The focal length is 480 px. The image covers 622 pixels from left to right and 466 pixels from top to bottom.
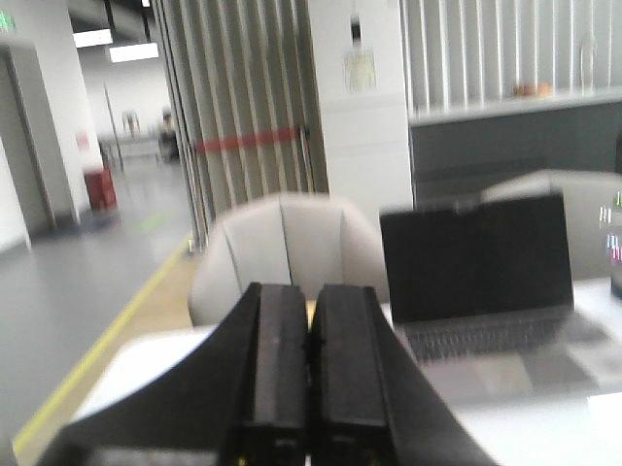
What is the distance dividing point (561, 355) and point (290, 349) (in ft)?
2.299

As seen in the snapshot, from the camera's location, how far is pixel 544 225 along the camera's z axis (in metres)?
0.787

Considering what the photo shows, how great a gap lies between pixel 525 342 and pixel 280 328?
715 mm

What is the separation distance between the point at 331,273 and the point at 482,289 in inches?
17.38

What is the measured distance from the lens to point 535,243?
789mm

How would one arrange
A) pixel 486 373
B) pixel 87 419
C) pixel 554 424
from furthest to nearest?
pixel 486 373 → pixel 554 424 → pixel 87 419

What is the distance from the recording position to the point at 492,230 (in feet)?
2.581

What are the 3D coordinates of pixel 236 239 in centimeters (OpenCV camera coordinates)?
(-17.9, 6.7, 113.7)

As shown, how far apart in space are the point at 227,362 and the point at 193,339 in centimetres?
82.7

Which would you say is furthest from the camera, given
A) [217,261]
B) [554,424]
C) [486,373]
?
[217,261]

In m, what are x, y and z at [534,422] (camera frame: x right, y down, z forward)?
(0.263, 0.250, 0.569)

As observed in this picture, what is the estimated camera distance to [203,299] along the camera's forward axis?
103.5 centimetres

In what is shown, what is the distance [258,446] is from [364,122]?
326.3 cm

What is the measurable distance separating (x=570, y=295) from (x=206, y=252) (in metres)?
0.747

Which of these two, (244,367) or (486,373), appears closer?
(244,367)

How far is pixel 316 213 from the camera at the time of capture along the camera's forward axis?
3.828 feet

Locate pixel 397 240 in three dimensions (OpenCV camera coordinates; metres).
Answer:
(0.142, 0.048, 0.785)

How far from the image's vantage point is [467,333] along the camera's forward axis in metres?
0.750

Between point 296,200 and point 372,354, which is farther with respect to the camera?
point 296,200

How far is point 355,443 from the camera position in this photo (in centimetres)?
7.1

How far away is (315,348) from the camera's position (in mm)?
94

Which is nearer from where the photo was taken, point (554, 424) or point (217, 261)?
point (554, 424)

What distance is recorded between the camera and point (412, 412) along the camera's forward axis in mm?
73
